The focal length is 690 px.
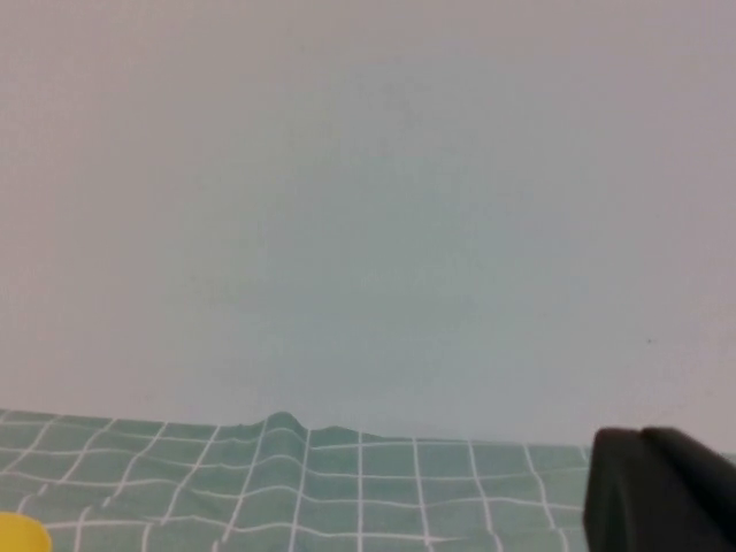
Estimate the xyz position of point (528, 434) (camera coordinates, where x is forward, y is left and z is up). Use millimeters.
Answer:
(634, -154, -136)

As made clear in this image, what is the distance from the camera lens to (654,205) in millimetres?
553

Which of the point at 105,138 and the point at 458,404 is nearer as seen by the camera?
the point at 105,138

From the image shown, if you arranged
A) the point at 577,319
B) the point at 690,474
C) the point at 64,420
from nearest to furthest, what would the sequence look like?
the point at 690,474 → the point at 577,319 → the point at 64,420

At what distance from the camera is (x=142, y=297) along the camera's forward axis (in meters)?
0.62

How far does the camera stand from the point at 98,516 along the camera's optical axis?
0.48 metres

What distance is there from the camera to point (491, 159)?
0.55 meters

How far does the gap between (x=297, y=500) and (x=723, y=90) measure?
44.7 cm

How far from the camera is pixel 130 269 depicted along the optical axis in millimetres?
607

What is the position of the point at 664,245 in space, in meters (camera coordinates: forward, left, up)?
(0.564, -0.245, 0.031)

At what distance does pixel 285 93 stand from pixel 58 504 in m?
0.35

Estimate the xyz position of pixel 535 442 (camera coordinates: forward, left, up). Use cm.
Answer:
(63.5, -16.0, -14.4)

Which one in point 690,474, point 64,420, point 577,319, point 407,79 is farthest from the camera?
point 64,420

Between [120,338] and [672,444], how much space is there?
590mm

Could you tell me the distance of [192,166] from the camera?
56.9cm

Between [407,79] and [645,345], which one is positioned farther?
[645,345]

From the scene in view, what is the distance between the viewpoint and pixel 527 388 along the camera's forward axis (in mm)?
617

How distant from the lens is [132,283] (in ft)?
2.01

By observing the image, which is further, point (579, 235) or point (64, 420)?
point (64, 420)

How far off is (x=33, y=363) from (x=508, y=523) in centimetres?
44.3

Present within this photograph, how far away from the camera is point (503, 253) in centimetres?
57.6

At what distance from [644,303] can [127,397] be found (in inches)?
18.44

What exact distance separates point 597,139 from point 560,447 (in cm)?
27.1
